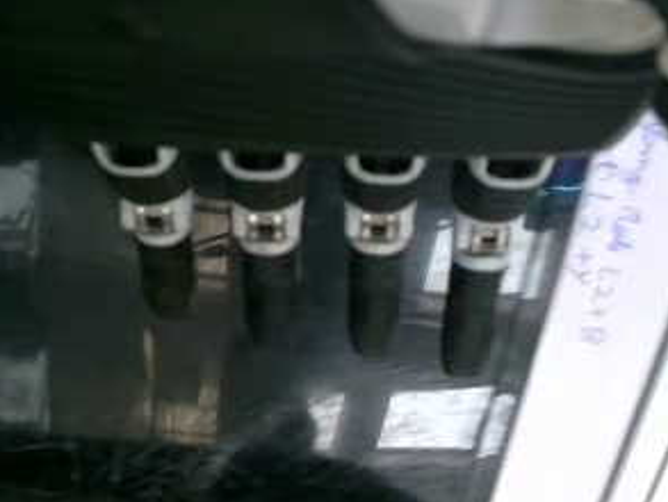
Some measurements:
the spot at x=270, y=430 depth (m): 0.276
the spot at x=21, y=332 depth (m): 0.255
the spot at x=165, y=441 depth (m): 0.275
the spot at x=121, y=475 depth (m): 0.278
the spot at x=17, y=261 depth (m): 0.246
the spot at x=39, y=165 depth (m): 0.235
